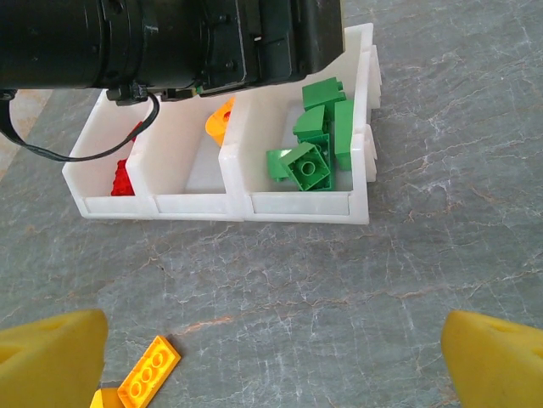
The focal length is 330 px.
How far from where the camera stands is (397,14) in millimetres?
410

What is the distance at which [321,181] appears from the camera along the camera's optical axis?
1.032 feet

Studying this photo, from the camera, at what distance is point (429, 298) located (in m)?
0.257

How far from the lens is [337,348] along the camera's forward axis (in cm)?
26.7

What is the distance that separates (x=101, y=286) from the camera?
40.1 cm

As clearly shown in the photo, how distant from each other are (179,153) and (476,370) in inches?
15.08

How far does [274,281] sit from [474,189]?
19.4cm

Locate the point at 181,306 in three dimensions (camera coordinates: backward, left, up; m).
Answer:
(-0.343, 0.096, -0.109)

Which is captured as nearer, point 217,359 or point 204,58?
point 204,58

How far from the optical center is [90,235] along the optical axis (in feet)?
1.480

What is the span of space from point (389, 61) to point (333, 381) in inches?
13.24

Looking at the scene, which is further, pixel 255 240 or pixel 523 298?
pixel 255 240

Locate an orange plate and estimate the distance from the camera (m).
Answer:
(148,367), 0.311 m

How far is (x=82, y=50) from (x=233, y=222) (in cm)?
24.5

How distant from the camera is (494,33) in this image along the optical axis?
342mm

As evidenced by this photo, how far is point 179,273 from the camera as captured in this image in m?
0.363

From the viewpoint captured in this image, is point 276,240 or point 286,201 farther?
point 276,240

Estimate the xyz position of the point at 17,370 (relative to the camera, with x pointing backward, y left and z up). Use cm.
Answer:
(-6.2, 4.9, -3.2)
